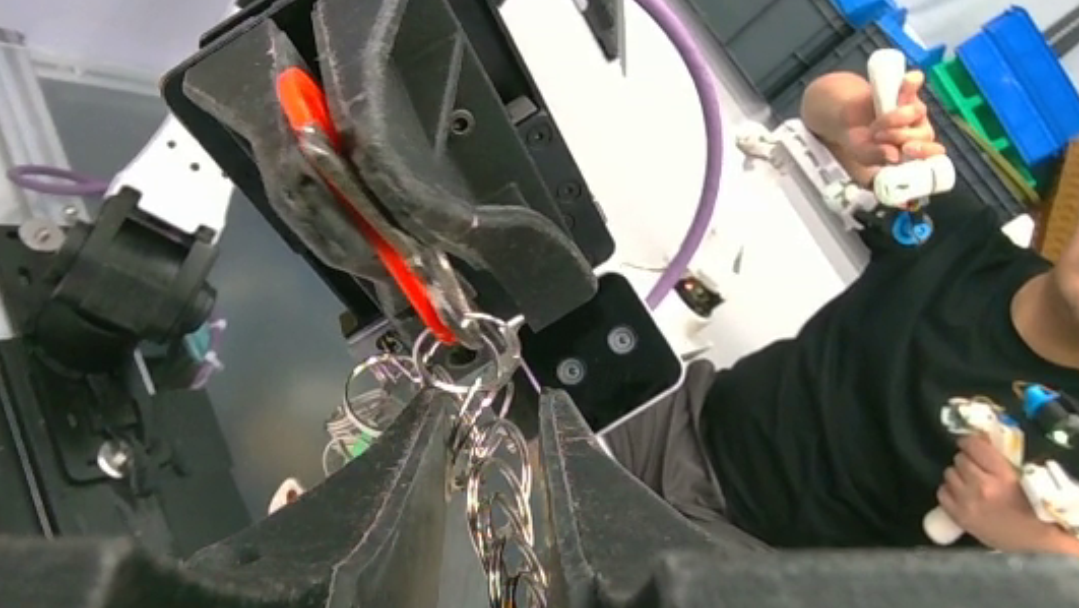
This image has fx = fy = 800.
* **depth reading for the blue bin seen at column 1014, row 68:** 1.8 metres
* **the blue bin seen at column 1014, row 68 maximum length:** 0.3 metres
